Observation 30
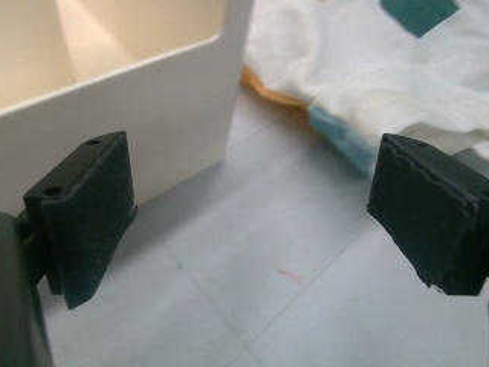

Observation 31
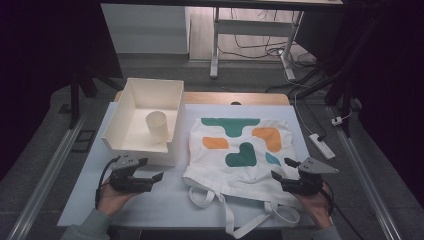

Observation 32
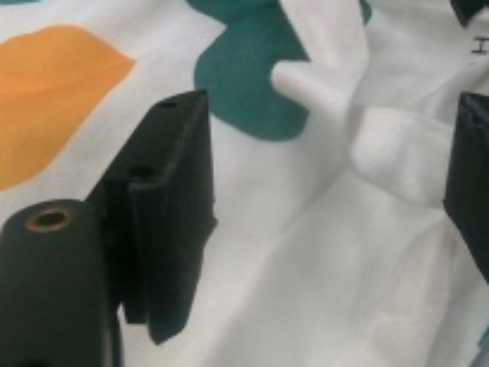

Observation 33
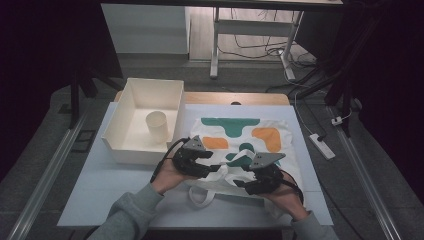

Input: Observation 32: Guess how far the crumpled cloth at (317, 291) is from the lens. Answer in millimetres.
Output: 165 mm
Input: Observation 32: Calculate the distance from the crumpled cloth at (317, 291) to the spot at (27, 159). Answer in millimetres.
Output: 97 mm
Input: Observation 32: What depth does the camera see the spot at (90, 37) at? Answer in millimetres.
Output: 210 mm
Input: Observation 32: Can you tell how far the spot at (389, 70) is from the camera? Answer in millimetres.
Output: 220 mm
